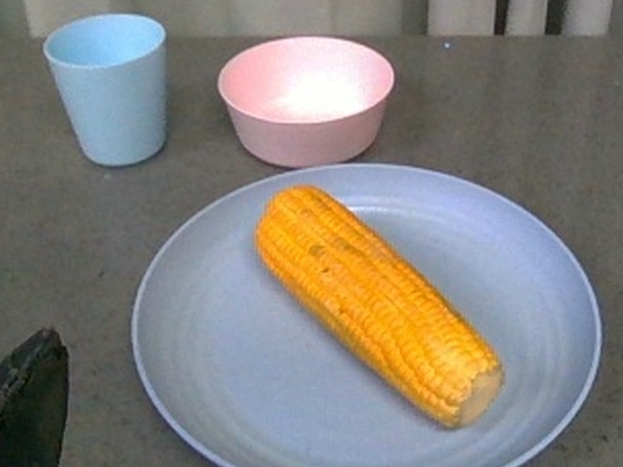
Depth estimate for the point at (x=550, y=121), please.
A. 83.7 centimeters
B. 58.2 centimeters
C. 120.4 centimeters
B
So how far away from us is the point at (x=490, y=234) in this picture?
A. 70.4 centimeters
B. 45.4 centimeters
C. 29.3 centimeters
B
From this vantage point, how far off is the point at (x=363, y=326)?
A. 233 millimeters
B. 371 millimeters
B
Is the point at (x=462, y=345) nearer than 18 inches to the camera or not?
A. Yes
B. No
A
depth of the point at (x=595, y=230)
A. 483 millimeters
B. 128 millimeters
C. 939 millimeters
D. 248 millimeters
A
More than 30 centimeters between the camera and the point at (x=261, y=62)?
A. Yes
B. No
A
